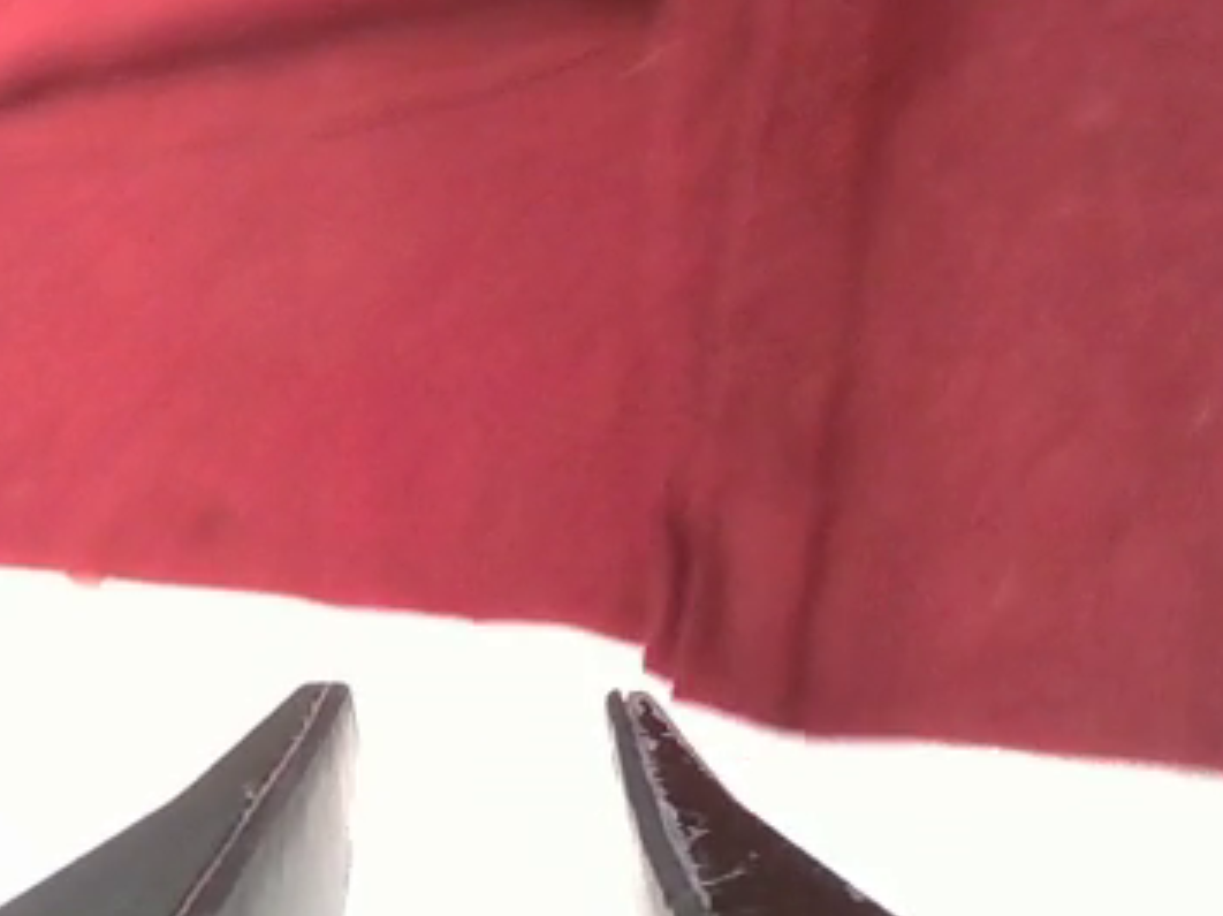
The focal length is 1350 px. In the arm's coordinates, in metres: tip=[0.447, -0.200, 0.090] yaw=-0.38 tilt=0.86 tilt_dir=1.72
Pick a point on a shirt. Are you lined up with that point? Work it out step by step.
Shirt: pixel (806, 171)
Spot straight below the gripper: (730, 596)
Error right in the image ≈ 0.010 m
Error up in the image ≈ 0.065 m
Image right, in the arm's axes = (cos(yaw), sin(yaw)) = (cos(-0.38), sin(-0.38)) = (0.929, -0.371)
Image up, in the arm's axes = (-sin(yaw), cos(yaw)) = (0.371, 0.929)
Move = error right · image right + error up · image up = 0.010 · (0.929, -0.371) + 0.065 · (0.371, 0.929) = (0.033, 0.057) m
Target = tip + move = (0.447, -0.200) + (0.033, 0.057) = (0.480, -0.143) m
Length of the move = √(0.033² + 0.057²) = 0.066 m
Lined up (within 0.02 m)? 0.066 ≥ 0.02, so no
